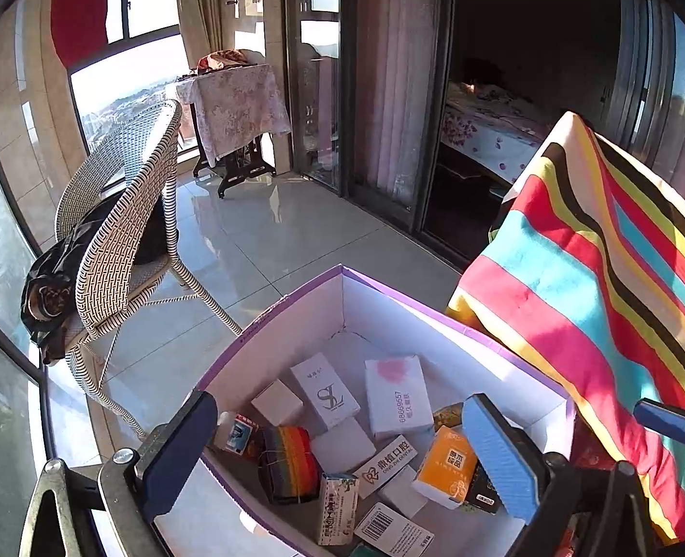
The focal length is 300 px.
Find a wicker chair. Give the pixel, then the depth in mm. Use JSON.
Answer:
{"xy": [121, 225], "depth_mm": 364}

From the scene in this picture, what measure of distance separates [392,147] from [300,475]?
1.340 m

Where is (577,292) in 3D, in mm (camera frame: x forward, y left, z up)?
(209, -214, -6)

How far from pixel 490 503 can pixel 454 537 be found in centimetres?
5.5

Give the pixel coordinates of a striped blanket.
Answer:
(599,282)

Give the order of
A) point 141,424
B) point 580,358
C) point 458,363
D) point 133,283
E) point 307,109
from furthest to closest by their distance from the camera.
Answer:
point 307,109 > point 141,424 > point 133,283 > point 458,363 > point 580,358

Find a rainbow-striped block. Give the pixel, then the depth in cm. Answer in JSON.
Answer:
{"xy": [291, 463], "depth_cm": 23.7}

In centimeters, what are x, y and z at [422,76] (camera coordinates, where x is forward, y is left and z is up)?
(90.9, -30.0, 76.9)

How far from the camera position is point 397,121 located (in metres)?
1.184

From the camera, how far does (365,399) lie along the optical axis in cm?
31.8

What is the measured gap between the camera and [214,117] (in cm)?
121.2

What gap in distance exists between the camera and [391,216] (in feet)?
4.501

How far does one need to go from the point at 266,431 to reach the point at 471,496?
0.212 m

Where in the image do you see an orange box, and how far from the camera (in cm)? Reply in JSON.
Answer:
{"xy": [448, 465], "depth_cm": 22.3}

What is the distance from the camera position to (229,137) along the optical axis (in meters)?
1.332

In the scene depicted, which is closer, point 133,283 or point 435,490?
point 435,490

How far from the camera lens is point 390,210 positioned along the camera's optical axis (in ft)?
4.488

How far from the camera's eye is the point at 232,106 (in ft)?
4.081

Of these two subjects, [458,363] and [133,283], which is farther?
[133,283]

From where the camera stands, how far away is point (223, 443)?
0.235m

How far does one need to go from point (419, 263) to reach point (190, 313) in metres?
0.928
